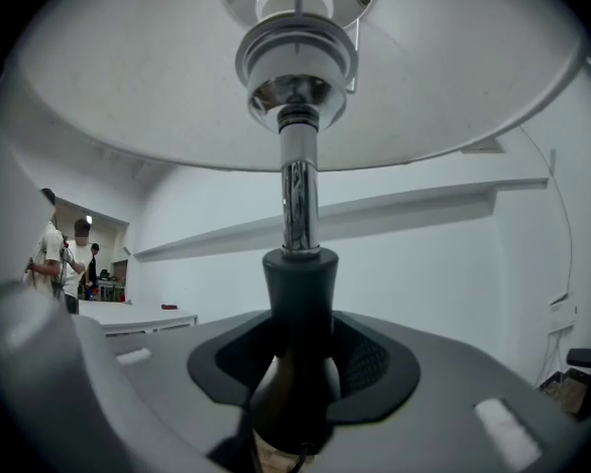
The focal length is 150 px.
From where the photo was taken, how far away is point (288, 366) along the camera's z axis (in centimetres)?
8.2

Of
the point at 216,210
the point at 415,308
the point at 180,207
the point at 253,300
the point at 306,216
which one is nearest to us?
the point at 306,216

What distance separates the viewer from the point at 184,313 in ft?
3.946

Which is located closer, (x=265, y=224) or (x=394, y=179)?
(x=394, y=179)

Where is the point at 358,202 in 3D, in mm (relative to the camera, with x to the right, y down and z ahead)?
(315, -174, 713)

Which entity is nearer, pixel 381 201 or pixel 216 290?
pixel 381 201

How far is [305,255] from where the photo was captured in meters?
0.076

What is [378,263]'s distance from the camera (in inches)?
27.83

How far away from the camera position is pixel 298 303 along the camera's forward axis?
0.231ft

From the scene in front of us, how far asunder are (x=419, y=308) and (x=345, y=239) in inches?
20.90

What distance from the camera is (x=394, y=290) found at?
64.2 centimetres

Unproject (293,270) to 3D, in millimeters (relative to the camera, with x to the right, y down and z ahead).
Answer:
(-1, 15, 67)

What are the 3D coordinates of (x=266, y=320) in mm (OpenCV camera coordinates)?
(-18, 51, 85)

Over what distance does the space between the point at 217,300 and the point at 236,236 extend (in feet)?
1.821

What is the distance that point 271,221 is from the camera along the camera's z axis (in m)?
0.975

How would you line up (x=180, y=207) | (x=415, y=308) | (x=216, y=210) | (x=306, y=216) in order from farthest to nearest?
1. (x=180, y=207)
2. (x=216, y=210)
3. (x=415, y=308)
4. (x=306, y=216)

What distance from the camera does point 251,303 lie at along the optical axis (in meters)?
0.998

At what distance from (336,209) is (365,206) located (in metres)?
0.157

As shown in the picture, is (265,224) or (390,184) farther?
(265,224)

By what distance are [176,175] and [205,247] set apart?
1.378 metres

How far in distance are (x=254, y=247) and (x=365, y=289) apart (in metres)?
0.790

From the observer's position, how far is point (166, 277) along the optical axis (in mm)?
1589

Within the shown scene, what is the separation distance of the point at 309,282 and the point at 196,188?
1.811 metres
